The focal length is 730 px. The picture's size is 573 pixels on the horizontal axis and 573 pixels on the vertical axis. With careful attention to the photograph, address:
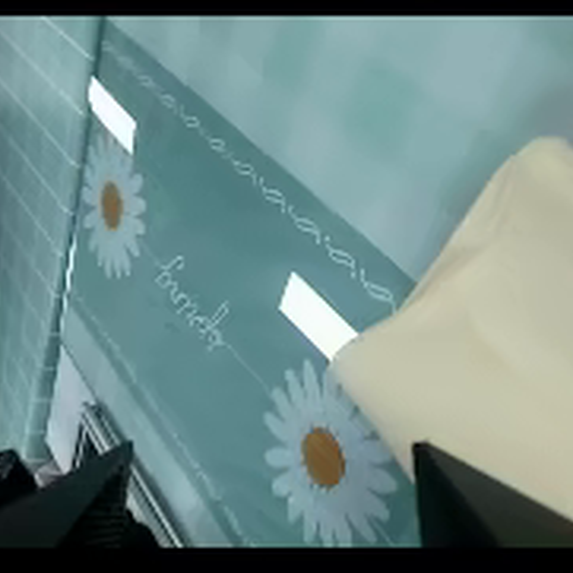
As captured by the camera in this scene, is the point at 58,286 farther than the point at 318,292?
Yes

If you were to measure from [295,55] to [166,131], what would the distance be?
0.157 meters

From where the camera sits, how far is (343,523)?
0.426 m

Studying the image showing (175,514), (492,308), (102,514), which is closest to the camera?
(102,514)

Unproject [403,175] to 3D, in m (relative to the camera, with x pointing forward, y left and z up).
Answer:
(0.364, -0.058, 0.055)

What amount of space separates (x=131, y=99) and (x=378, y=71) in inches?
10.82

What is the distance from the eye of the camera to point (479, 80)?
32.4 cm

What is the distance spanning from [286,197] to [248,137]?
53 millimetres

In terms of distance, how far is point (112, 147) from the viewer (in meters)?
0.619

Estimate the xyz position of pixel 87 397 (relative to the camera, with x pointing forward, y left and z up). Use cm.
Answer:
(72.6, 20.2, -11.2)

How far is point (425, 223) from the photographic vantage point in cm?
35.6

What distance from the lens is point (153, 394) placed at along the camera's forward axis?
1.989 feet

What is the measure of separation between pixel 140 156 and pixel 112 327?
167 mm

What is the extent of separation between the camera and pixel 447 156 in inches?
13.45

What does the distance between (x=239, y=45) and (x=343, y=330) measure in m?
0.193

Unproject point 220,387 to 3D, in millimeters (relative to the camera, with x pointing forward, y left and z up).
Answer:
(519, 48, -73)

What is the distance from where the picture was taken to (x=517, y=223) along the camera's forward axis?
29.8 centimetres

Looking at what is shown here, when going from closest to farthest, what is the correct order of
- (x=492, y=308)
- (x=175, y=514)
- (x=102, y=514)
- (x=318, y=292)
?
(x=102, y=514) < (x=492, y=308) < (x=318, y=292) < (x=175, y=514)

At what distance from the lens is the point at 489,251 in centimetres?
30.3

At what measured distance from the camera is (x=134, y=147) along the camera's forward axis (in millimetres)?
586

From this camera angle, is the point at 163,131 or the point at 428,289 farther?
the point at 163,131

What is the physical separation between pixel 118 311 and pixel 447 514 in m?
0.513

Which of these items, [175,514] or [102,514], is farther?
[175,514]
